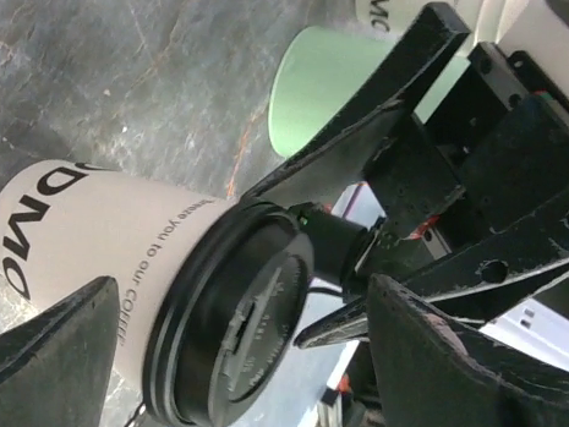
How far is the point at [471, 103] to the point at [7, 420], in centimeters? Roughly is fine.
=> about 21 centimeters
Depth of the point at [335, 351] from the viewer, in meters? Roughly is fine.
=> about 0.86 meters
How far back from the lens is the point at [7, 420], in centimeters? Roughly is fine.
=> about 7 centimeters
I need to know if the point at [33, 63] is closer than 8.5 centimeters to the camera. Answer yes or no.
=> no
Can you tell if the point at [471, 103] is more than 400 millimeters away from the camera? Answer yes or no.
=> no
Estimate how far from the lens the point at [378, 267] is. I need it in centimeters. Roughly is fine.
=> about 45 centimeters
